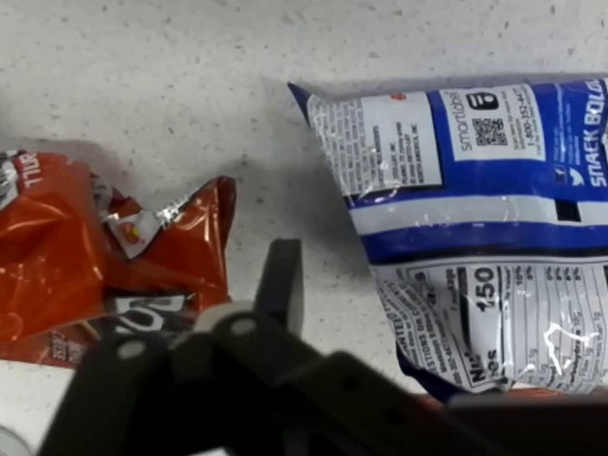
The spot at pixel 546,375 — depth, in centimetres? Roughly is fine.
23 cm.

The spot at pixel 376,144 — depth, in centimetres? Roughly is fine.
21 cm.

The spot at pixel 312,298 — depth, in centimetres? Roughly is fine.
28 cm.

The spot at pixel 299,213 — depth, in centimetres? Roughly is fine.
26 cm.

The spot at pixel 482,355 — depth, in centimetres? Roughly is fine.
22 cm.

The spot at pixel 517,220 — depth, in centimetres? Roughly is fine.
22 cm.

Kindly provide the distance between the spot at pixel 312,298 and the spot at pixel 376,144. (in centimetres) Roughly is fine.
9 cm.

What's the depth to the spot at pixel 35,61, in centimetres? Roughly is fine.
22 cm.

